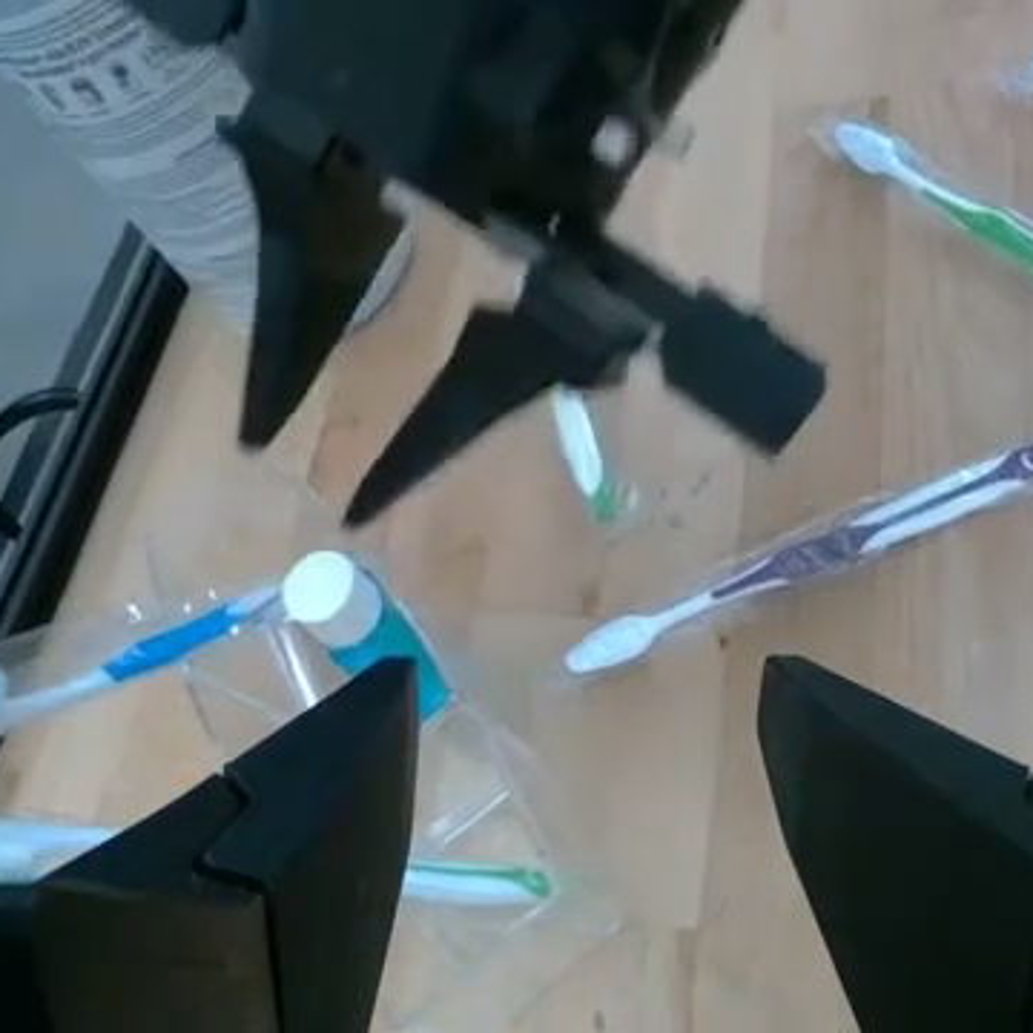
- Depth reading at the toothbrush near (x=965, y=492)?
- approximately 30.6cm
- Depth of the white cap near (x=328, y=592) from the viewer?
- approximately 26.1cm
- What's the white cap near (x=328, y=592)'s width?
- approximately 2.9cm
